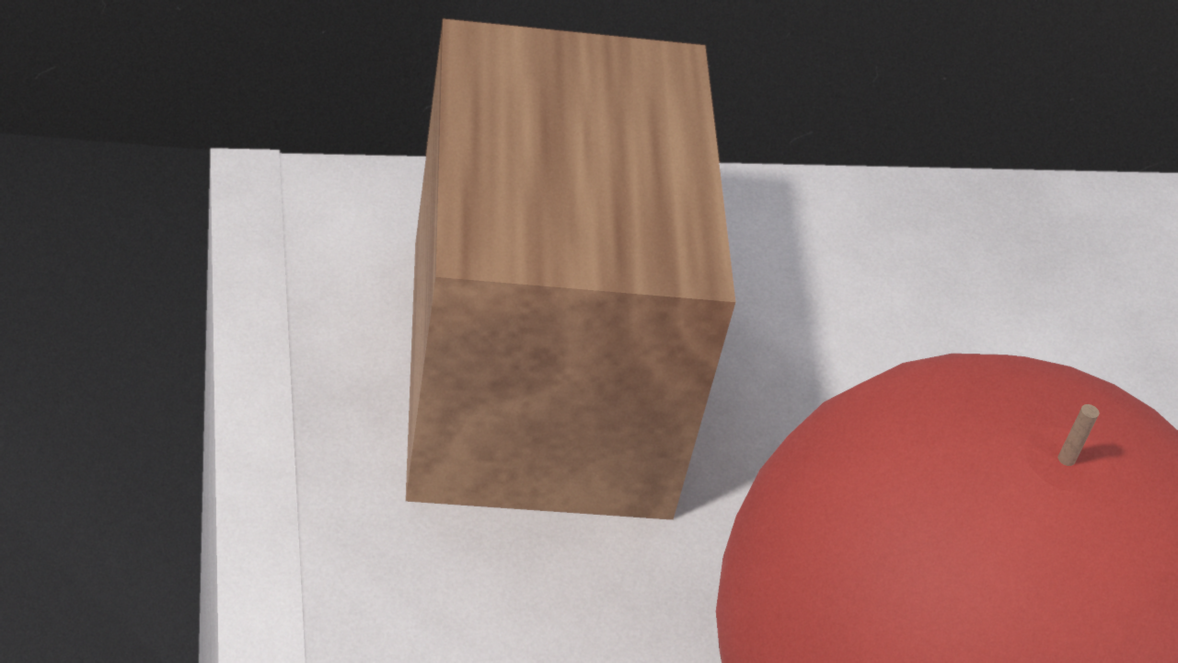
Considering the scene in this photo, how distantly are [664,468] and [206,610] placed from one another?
0.131m

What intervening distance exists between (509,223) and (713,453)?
0.072m

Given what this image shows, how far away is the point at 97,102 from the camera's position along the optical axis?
726mm

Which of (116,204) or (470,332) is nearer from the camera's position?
(470,332)

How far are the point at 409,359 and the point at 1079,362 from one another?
137mm

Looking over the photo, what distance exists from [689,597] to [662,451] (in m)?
0.026

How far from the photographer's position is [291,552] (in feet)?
1.135

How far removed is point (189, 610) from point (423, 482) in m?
0.270

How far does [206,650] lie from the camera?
433 millimetres

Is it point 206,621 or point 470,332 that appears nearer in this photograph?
point 470,332

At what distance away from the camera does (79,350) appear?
2.188 feet

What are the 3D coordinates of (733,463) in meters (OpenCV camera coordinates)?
(0.027, 0.025, 0.376)

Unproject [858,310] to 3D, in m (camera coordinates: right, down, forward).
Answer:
(0.055, -0.004, 0.411)

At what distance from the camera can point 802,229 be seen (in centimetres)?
42.5

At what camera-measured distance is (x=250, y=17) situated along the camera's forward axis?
70.2 cm

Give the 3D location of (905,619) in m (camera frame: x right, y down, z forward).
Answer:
(0.043, 0.039, 0.274)

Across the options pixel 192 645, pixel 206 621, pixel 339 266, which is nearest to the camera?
pixel 339 266

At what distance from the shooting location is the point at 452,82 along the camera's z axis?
13.88 inches

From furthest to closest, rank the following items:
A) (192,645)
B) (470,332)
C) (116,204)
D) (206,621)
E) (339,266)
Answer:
(116,204)
(192,645)
(206,621)
(339,266)
(470,332)

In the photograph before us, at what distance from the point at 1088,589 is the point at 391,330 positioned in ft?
0.525

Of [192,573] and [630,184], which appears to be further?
[192,573]

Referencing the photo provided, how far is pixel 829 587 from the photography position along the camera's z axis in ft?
0.921

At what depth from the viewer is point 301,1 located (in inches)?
27.49
